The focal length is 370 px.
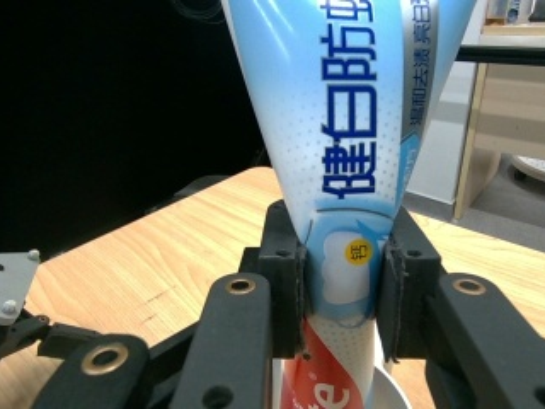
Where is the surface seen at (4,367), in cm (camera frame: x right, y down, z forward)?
(-20.9, 12.7, 30.6)

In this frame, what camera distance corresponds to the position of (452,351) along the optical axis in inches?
2.48

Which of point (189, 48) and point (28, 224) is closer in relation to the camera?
point (28, 224)

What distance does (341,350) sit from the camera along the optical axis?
0.088m

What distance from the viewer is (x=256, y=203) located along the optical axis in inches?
19.81

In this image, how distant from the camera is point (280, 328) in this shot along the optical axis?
0.080 meters

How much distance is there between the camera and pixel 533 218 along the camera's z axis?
1389 millimetres

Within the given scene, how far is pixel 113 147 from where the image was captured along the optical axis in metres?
1.322

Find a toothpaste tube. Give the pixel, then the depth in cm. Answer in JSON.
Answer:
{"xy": [343, 128], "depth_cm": 7.1}

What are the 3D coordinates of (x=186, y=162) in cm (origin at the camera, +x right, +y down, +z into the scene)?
(-35.3, -17.3, 157.0)

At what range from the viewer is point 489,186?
1.640 meters

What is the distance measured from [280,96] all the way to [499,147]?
4.689 feet

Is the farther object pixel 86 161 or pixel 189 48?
pixel 189 48

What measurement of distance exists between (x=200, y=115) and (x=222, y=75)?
187 millimetres

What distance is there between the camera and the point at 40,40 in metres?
1.065

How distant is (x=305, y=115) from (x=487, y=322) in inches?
1.91

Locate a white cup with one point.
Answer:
[389, 391]

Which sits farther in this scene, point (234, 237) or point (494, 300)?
point (234, 237)

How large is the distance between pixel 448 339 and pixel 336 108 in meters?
0.047
